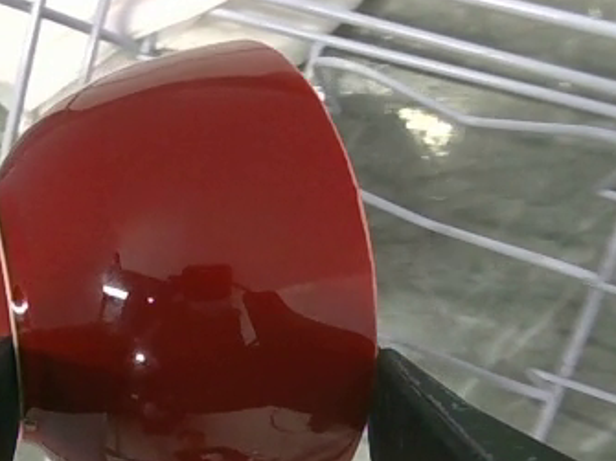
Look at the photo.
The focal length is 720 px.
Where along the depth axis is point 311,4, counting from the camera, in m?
0.25 metres
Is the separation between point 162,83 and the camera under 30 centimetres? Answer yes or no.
Yes
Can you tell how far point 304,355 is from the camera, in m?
0.13 metres
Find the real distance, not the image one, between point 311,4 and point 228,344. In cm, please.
16 centimetres
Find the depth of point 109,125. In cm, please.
14 centimetres
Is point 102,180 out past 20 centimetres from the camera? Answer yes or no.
No
